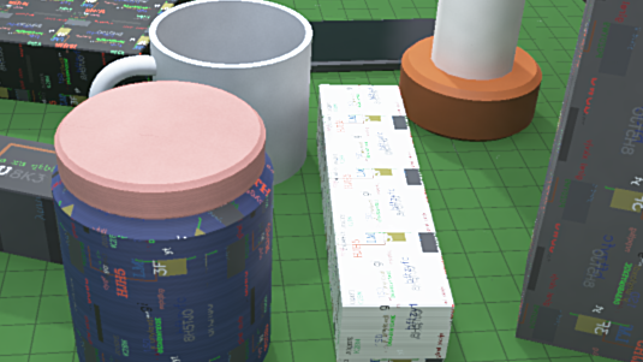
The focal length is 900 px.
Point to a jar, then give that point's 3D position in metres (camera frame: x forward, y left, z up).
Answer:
(166,241), at (0.316, 0.054, -0.021)

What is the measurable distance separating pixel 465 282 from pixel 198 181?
0.184 m

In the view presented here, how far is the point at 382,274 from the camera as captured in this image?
1.277ft

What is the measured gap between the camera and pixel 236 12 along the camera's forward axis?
1.748 ft

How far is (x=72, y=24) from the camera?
57.3cm

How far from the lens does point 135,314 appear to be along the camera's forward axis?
33.6 cm

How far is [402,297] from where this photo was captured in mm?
377

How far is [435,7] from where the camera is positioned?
28.53 inches

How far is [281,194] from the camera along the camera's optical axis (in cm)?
50.2

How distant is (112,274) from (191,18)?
0.235m

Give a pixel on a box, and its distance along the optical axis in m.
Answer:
[379, 235], 0.412 m

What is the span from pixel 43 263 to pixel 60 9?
0.215 metres

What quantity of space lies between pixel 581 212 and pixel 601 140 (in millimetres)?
35

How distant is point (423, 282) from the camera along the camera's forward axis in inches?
15.21

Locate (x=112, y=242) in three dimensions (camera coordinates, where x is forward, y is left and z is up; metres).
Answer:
(0.318, 0.074, -0.022)

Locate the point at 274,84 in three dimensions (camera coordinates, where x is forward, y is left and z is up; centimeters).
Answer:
(47.3, 2.4, 5.0)
